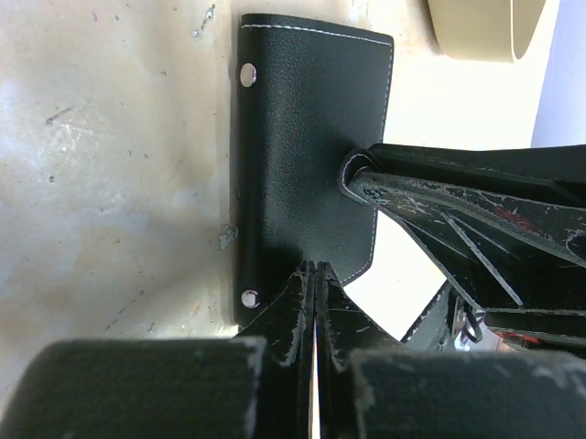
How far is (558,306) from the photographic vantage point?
0.417ft

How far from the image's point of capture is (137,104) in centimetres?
9.8

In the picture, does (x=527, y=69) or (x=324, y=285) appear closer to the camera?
(x=324, y=285)

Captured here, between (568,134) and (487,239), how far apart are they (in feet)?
2.012

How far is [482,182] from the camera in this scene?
129 mm

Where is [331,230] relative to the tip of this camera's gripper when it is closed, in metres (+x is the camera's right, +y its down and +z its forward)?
(0.008, -0.015, 0.013)

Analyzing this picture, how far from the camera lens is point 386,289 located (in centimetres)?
25.9

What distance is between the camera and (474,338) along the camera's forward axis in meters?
0.468

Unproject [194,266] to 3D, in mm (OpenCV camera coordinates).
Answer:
(-31, 15, 125)

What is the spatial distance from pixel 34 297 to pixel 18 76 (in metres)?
0.047

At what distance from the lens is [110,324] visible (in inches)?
4.22

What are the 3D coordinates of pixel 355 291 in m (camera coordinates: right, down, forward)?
(0.036, 0.041, 0.222)

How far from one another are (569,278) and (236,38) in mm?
132

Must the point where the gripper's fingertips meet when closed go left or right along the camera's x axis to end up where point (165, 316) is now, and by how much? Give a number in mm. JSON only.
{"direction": "left", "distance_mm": 47}

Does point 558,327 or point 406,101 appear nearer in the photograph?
point 558,327

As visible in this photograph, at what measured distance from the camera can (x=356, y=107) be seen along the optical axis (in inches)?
5.97

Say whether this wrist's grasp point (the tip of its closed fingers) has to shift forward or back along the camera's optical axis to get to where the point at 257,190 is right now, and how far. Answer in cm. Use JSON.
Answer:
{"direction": "back", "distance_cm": 1.9}

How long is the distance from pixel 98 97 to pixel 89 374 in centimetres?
7.6

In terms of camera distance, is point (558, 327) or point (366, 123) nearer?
point (558, 327)

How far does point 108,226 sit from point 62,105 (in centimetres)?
3.0

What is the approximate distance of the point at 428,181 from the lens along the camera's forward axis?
13.4cm

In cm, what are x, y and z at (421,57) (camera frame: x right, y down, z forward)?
(7.2, -9.0, 21.5)

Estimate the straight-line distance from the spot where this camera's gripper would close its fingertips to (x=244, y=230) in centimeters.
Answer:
3.3

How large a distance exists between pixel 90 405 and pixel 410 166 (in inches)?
5.11

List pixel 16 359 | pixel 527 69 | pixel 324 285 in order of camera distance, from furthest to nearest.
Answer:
1. pixel 527 69
2. pixel 324 285
3. pixel 16 359

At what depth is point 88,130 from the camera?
0.091 meters

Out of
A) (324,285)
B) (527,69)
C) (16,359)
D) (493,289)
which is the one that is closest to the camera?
(16,359)
